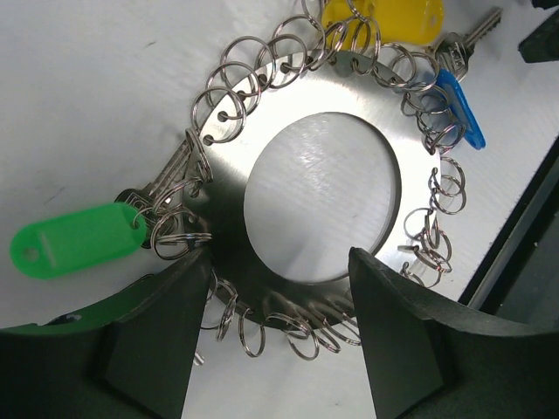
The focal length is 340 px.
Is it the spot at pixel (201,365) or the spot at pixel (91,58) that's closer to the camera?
Looks like the spot at pixel (91,58).
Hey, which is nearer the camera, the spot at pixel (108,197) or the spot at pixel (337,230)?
Looks like the spot at pixel (108,197).
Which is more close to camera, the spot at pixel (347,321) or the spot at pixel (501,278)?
The spot at pixel (347,321), it seems.
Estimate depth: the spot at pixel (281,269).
That's 16.6 cm.
